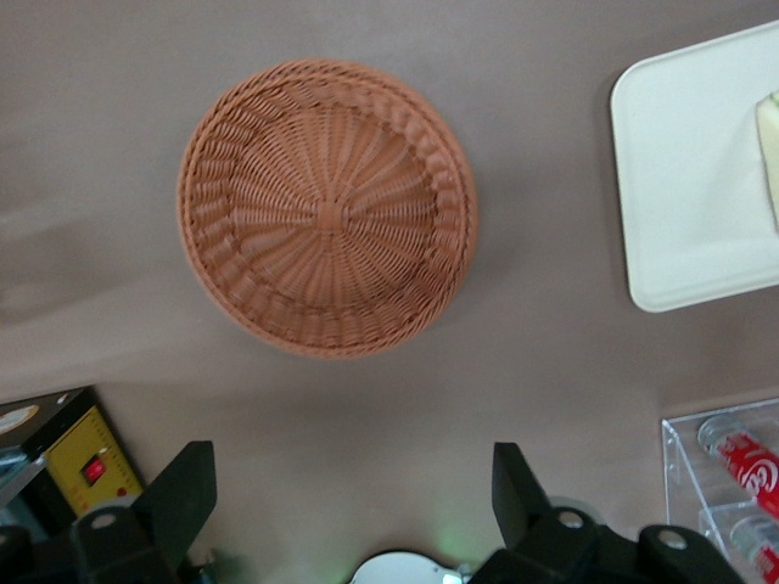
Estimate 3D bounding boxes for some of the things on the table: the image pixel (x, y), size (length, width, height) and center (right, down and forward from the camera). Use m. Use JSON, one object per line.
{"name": "brown wicker basket", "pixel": [326, 207], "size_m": [0.283, 0.279, 0.060], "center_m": [-0.061, -0.075, 0.484]}

